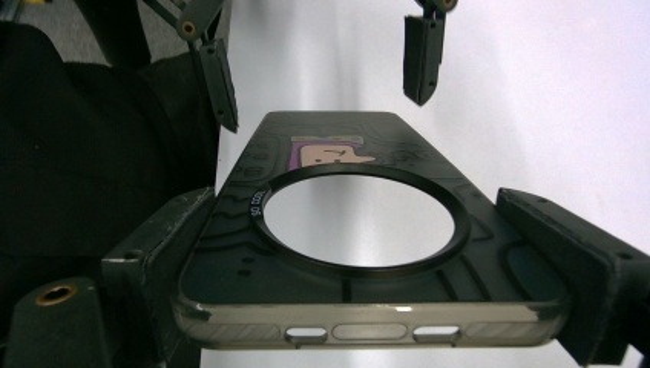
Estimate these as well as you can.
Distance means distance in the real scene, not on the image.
[request] If I drew a straight line from point x=226, y=143 to point x=313, y=63, how long would it be? No need to be exact. Reply in plain English.
[reply] In the real scene, point x=226, y=143 and point x=313, y=63 are separated by 10cm, point to point.
[request] Say the depth of point x=561, y=174. No need to be exact. Reply in plain English.
[reply] The camera's distance to point x=561, y=174 comes out to 25cm.
[request] Looking at this photo, what's the depth of point x=313, y=63? No need to be exact. Reply in plain English.
[reply] Point x=313, y=63 lies at roughly 27cm from the camera.
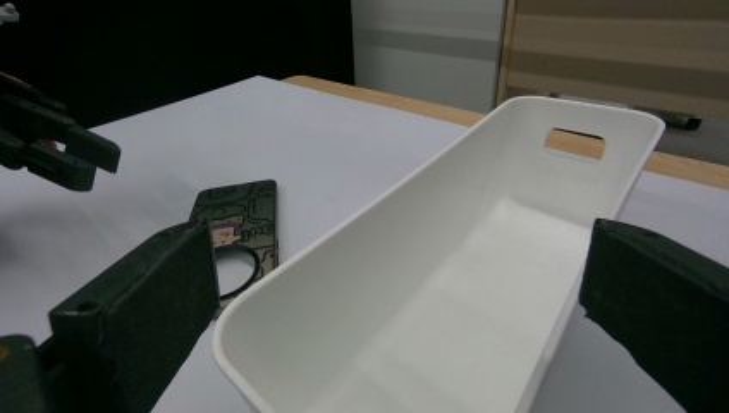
[request] If I drew a straight line from point x=461, y=324 to point x=578, y=73, how long would it be? No need to be exact. Reply in plain English.
[reply] In the real scene, point x=461, y=324 and point x=578, y=73 are separated by 136cm, point to point.
[request] Say the depth of point x=611, y=81. No need to be exact. Reply in plain English.
[reply] The camera's distance to point x=611, y=81 comes out to 123cm.
[request] Looking at this photo, what's the depth of point x=370, y=81? No need to be exact. Reply in plain English.
[reply] Point x=370, y=81 lies at roughly 182cm from the camera.
